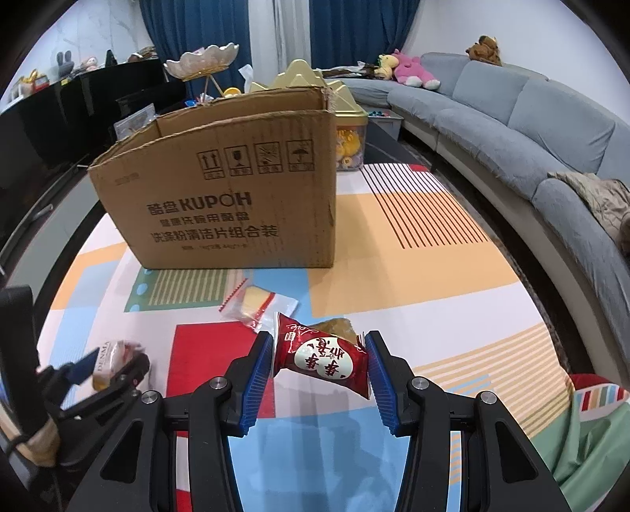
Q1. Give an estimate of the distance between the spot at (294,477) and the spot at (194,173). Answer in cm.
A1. 22.6 cm

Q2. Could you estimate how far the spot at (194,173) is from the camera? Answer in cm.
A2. 15.2 cm

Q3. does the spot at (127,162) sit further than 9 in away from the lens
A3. no

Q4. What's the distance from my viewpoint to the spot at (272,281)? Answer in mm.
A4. 232 mm

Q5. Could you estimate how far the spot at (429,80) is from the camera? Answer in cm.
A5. 144.8 cm

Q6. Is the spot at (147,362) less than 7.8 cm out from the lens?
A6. no

